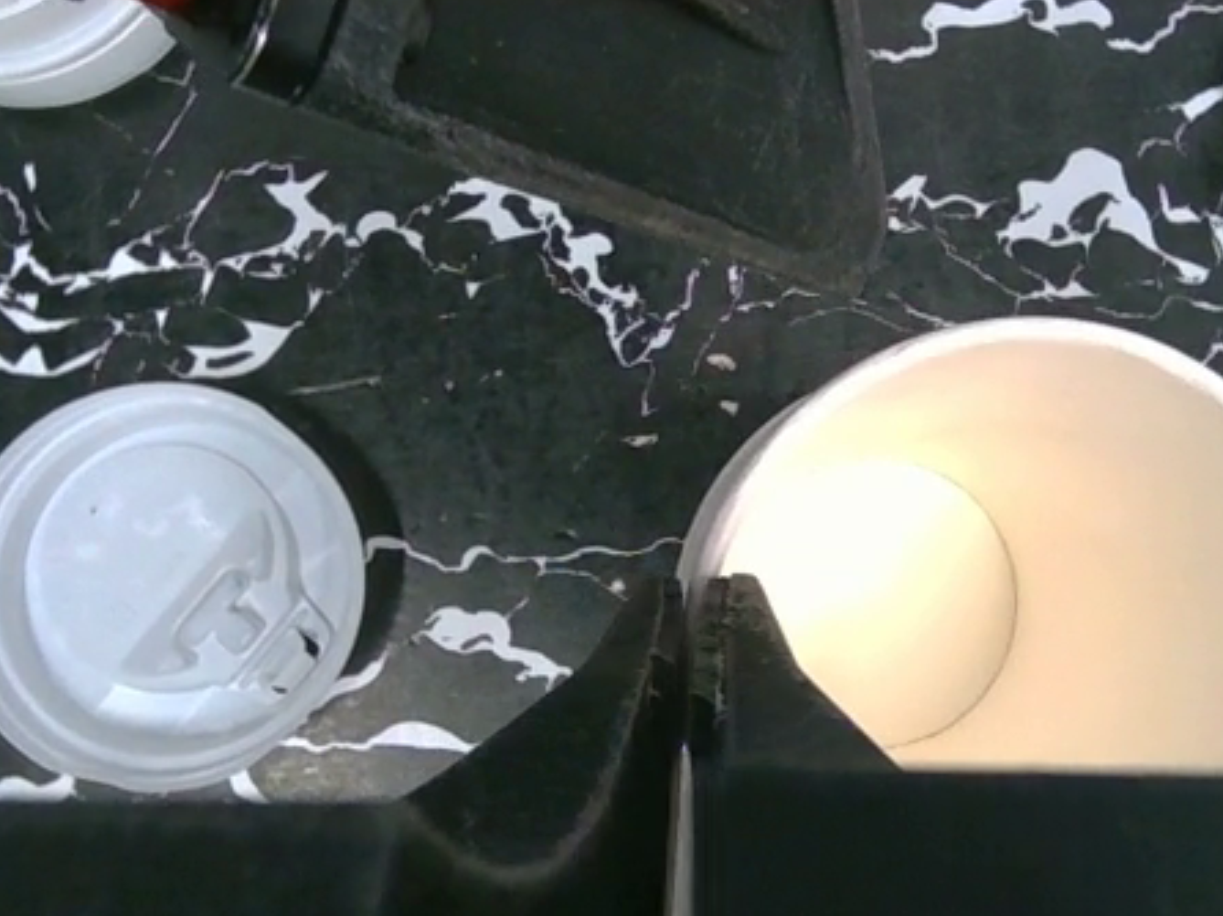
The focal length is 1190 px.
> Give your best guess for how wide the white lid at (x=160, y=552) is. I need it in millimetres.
93 millimetres
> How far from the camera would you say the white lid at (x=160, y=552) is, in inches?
11.1 inches
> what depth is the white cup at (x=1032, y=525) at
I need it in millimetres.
198 millimetres
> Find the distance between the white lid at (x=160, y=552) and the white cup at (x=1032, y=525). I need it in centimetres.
20.6 centimetres
